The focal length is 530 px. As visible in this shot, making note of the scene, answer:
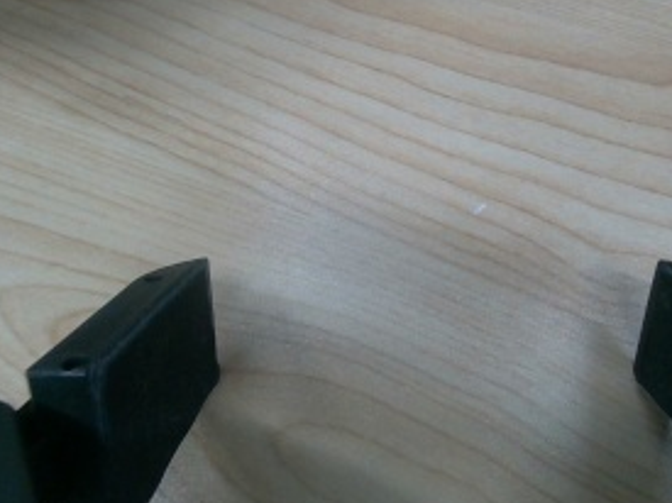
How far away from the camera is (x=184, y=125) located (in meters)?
0.136

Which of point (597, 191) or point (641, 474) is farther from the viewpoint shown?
point (597, 191)

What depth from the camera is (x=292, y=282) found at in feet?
0.369

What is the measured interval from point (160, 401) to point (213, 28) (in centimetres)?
11.6

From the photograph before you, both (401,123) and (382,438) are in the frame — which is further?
(401,123)

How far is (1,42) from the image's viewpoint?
15.7cm

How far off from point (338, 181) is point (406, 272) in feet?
0.092

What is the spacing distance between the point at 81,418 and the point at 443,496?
0.060 metres

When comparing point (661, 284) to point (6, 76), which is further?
point (6, 76)

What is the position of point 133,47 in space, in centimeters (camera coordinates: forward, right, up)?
(15.2, -5.6, 5.6)

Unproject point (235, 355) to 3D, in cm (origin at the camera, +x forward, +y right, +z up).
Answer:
(10.6, -2.0, -2.1)

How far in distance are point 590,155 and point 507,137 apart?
20 millimetres

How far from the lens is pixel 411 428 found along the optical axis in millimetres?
96

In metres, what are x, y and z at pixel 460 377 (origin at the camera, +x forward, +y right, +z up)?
(0.100, 0.024, -0.024)

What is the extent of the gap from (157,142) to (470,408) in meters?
0.096

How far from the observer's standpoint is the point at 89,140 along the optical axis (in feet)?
0.447

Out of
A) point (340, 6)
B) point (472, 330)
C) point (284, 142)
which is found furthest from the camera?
point (340, 6)

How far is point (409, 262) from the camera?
0.367 feet

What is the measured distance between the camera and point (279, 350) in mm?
105

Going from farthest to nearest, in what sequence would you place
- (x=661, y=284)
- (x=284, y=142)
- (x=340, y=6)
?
(x=340, y=6)
(x=284, y=142)
(x=661, y=284)

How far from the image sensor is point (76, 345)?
2.57 inches

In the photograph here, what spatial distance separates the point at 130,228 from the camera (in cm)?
12.2
